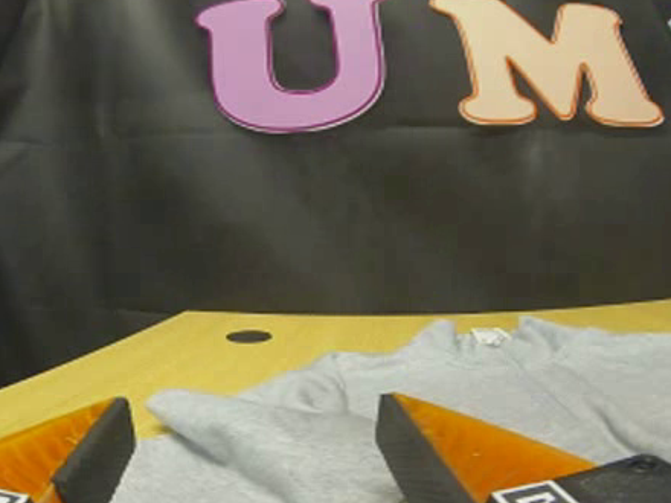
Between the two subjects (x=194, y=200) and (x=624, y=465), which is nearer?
(x=624, y=465)

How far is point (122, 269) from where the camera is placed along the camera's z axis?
740mm

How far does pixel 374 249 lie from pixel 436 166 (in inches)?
6.60

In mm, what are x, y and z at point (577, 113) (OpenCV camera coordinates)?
(393, -238, 680)

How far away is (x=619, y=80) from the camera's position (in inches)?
26.06

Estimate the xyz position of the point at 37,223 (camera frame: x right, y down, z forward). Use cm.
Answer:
(-47.1, -4.7, 66.9)

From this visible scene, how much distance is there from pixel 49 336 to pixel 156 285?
0.209m

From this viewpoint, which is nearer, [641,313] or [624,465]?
[624,465]

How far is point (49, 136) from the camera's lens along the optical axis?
65.9cm

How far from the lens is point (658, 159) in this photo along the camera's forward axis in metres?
0.654

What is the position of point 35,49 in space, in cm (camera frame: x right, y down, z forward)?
(-49.2, -38.6, 63.7)

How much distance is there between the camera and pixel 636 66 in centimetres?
65.2

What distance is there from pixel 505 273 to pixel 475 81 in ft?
1.096

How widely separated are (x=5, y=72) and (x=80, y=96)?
14.7cm

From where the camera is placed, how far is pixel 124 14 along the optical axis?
0.678 metres

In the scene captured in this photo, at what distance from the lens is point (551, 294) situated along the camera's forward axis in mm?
709

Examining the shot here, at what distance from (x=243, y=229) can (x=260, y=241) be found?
0.033m

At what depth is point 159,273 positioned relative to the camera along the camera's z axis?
0.742 metres

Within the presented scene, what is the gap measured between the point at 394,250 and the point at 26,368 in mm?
645

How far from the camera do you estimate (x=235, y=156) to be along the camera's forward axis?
71.0 cm
